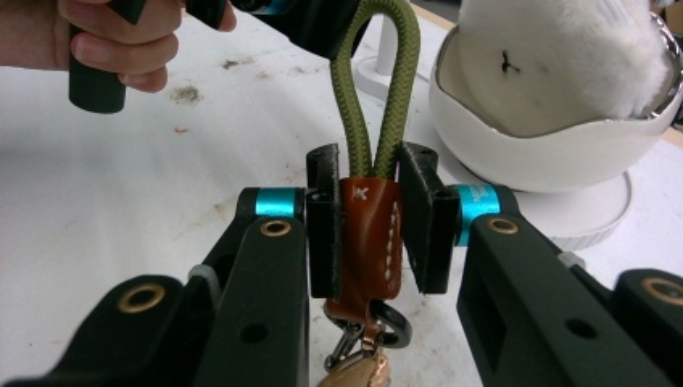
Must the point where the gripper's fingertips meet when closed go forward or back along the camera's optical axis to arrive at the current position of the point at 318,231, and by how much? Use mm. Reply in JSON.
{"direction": "back", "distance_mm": 24}

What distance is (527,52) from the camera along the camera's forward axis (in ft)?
0.651

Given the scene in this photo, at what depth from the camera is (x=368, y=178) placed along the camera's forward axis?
106 mm

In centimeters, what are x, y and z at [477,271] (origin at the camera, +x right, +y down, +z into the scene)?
(2.9, 1.7, 7.4)

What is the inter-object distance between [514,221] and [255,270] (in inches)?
2.21

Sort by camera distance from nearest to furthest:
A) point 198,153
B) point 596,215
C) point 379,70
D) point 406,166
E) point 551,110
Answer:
point 406,166 < point 551,110 < point 596,215 < point 198,153 < point 379,70

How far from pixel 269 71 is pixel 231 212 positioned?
0.184m

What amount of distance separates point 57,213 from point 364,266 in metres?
0.215

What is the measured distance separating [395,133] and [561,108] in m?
0.139

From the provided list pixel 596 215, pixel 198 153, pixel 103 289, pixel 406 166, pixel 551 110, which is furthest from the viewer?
pixel 198 153

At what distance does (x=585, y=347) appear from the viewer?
46 millimetres

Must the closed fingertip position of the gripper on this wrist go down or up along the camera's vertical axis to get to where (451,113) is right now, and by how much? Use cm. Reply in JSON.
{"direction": "up", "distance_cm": 5.4}

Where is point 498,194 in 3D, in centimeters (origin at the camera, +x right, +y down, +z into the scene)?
(4.0, 0.0, 8.8)

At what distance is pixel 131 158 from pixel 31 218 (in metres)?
0.068

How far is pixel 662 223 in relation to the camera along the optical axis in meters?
0.242

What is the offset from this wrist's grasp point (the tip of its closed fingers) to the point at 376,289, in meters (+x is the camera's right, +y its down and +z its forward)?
(0.001, 0.022, -0.009)

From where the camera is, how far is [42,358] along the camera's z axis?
0.522 ft

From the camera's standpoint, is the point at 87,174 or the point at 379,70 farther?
the point at 379,70

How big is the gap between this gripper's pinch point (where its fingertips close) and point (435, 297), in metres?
0.104

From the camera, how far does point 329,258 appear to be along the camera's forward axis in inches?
3.59

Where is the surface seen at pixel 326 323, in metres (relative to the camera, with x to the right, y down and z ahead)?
(-0.008, 0.067, 0.179)

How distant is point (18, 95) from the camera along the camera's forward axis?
0.296m

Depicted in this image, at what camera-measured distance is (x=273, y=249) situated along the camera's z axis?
0.067 meters

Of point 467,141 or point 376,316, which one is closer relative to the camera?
point 376,316

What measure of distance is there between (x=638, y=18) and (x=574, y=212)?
11.8 centimetres

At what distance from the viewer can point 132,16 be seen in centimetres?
14.9

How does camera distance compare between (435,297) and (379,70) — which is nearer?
(435,297)
